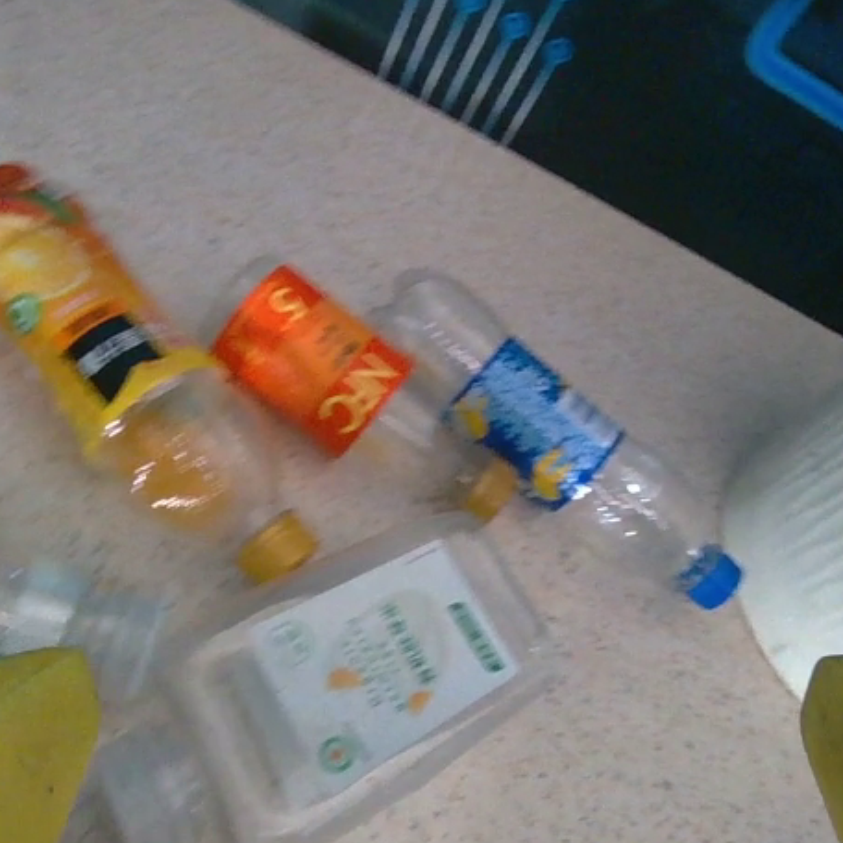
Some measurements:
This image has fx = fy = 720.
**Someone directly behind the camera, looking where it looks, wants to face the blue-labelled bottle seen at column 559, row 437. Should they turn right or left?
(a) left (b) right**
(b)

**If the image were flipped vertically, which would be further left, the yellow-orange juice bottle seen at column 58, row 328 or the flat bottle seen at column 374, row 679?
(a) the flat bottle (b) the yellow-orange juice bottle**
(b)

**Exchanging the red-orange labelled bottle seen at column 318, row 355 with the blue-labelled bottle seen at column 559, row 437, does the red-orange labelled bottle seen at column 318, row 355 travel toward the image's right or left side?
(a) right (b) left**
(a)

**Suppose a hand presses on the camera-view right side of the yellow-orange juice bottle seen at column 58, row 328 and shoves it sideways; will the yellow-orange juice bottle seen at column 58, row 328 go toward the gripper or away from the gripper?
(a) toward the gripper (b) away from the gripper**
(b)

